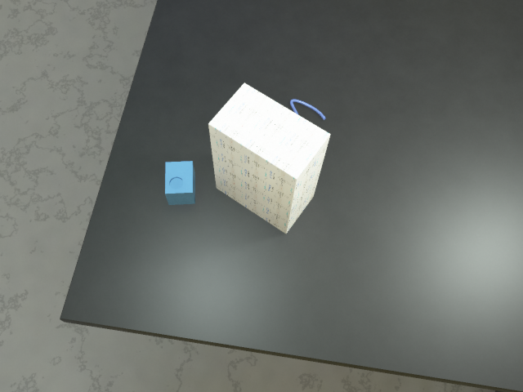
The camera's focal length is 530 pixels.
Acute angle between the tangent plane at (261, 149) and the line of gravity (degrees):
89
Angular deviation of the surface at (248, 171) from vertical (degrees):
0
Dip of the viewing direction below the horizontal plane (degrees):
66
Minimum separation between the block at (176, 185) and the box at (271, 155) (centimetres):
4
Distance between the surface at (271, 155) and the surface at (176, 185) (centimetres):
27
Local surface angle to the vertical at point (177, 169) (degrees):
90
